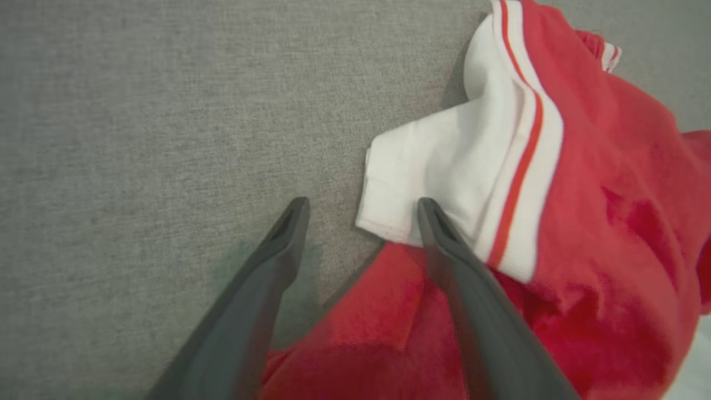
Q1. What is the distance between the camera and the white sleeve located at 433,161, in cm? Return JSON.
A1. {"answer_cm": 10.9}

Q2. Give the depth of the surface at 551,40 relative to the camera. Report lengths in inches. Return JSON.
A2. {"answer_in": 5.6}

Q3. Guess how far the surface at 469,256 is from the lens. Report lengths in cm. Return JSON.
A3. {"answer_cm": 7.6}

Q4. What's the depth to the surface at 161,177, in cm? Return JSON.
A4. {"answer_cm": 9.9}

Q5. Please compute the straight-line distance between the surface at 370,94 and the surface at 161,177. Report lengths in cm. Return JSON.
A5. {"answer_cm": 9.4}

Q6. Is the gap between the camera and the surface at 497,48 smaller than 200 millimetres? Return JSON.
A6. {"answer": true}

